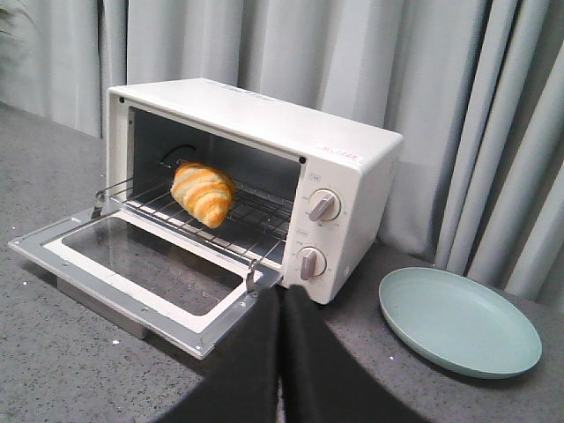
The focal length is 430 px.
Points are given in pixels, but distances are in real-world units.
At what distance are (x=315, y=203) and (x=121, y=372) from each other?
25.5 centimetres

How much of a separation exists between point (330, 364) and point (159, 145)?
2.029ft

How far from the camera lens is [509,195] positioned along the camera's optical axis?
0.65m

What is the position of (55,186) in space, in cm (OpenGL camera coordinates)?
(-38.3, 2.6, -72.2)

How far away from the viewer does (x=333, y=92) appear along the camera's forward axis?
28.28 inches

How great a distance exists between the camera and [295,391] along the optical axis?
7.5cm

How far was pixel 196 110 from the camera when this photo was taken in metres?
0.54

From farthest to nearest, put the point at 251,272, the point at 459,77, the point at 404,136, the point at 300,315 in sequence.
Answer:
the point at 404,136 → the point at 459,77 → the point at 251,272 → the point at 300,315

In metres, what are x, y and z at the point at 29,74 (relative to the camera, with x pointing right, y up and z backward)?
(-0.607, 0.303, -1.033)

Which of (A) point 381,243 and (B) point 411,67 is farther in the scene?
(A) point 381,243

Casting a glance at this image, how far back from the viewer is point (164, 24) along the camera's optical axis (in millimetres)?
815

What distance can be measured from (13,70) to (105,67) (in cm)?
30.8

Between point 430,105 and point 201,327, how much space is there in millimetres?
482

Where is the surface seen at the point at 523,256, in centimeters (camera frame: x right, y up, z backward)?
(35.7, -8.2, -65.5)

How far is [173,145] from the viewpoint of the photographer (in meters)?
0.67

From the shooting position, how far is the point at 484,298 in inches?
23.98

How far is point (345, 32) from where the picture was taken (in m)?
0.68

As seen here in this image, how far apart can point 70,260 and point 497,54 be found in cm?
62.2

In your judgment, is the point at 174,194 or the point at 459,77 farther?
the point at 459,77

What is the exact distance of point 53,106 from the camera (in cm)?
102.8

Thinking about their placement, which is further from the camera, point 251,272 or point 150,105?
point 150,105

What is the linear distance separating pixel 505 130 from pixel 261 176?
0.39 metres

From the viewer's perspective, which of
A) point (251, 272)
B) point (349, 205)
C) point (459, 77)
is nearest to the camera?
point (349, 205)
